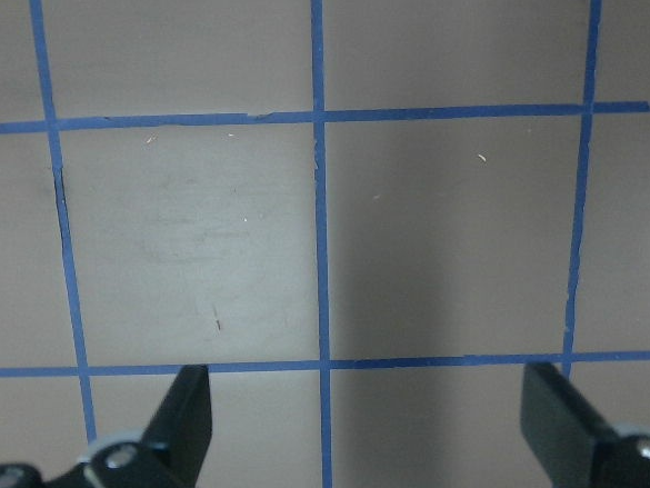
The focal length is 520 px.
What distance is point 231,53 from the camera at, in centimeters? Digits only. 45.1
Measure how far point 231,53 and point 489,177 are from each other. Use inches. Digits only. 10.0
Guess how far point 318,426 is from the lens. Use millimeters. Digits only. 526
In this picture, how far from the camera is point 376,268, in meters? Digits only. 0.492
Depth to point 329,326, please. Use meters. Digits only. 0.504
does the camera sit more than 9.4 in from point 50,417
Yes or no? yes
